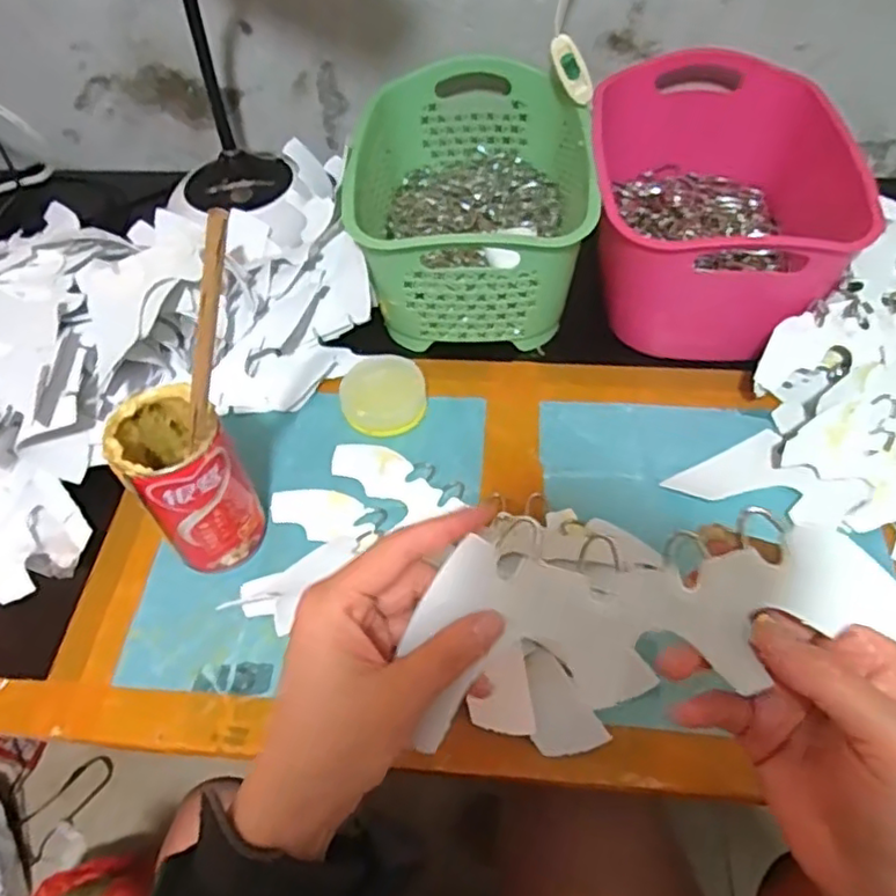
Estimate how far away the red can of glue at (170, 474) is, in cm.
45.8
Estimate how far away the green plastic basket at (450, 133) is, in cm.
62.3
